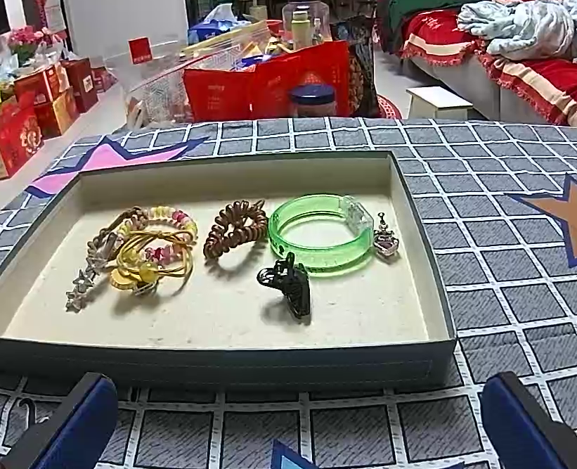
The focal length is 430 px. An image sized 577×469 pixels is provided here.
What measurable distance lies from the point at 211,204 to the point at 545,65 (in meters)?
1.336

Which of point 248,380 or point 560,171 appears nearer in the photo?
point 248,380

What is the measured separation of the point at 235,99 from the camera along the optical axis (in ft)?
2.605

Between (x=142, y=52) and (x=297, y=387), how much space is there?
920 millimetres

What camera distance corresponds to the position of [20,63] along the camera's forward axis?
2.345 m

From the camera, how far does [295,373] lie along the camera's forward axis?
19.8 centimetres

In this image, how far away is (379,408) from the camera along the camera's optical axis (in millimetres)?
198

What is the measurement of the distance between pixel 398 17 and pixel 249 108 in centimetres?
209.4

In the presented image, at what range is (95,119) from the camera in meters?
2.502

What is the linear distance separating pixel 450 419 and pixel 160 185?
300 mm

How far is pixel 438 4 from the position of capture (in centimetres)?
238.9

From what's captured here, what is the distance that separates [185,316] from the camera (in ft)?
0.838

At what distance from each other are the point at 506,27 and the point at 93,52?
4.344 meters

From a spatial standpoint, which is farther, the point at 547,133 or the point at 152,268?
the point at 547,133

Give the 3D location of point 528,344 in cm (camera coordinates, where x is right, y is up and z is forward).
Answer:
(13.9, -6.2, 21.8)

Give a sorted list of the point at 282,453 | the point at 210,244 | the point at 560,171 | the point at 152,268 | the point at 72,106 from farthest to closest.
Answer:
the point at 72,106
the point at 560,171
the point at 210,244
the point at 152,268
the point at 282,453

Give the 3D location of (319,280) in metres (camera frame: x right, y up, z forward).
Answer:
(0.020, -0.029, 0.275)

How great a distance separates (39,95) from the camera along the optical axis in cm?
218.9

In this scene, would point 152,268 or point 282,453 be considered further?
point 152,268

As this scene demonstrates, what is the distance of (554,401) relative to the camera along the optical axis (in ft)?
0.602

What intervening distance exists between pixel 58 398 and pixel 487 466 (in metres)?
0.228

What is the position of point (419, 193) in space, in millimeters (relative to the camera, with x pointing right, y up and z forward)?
(113, 36, 363)

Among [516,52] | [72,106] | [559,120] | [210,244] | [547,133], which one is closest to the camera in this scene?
[210,244]
